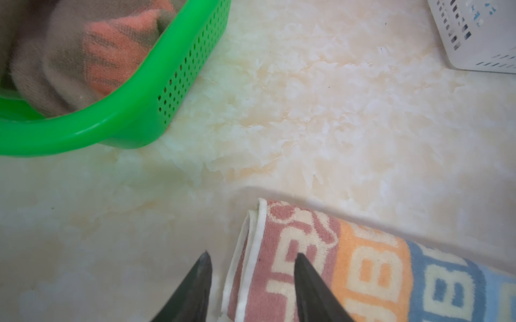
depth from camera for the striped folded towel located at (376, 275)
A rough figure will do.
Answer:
Close to 148 mm.
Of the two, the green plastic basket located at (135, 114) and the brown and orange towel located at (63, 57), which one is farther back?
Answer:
Probably the brown and orange towel.
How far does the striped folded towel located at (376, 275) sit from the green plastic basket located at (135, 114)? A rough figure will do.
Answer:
roughly 203 mm
